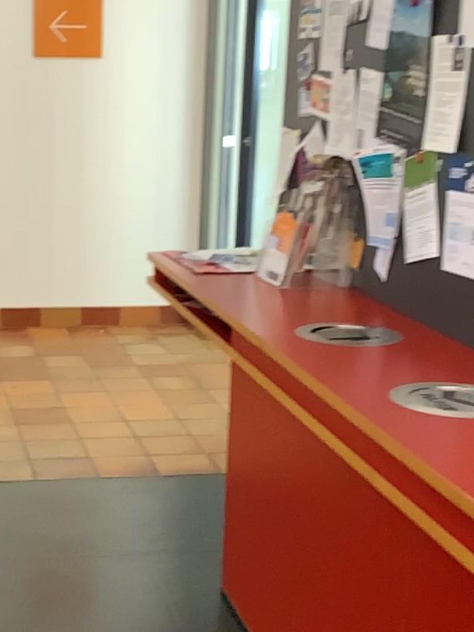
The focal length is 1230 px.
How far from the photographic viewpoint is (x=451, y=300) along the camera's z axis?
3.34 metres

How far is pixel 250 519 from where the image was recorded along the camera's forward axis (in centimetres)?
328

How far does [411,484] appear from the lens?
230cm

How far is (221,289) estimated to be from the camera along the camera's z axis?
3856 mm

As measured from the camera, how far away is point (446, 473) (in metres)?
2.23

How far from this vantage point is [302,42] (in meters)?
4.23

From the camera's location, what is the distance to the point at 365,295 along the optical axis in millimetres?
3682

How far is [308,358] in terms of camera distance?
2.99 m
